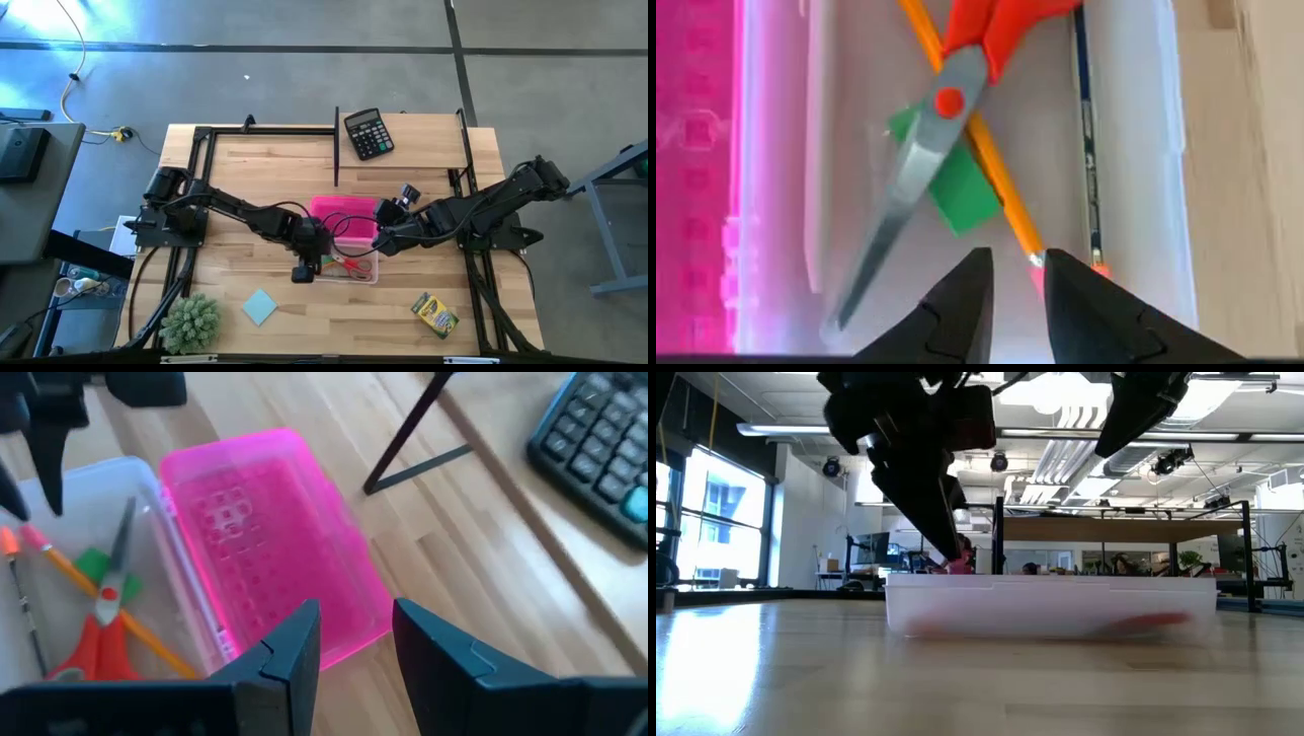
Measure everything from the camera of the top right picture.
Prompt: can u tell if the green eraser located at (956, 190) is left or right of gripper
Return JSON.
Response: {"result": "left"}

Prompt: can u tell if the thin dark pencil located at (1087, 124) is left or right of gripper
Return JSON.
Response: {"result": "right"}

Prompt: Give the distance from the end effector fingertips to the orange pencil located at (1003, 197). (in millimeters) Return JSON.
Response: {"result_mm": 47}

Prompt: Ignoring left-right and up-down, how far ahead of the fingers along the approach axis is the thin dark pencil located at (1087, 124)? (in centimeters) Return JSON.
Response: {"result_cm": 7.2}

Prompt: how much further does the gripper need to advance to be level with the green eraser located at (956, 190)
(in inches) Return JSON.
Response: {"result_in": 1.8}

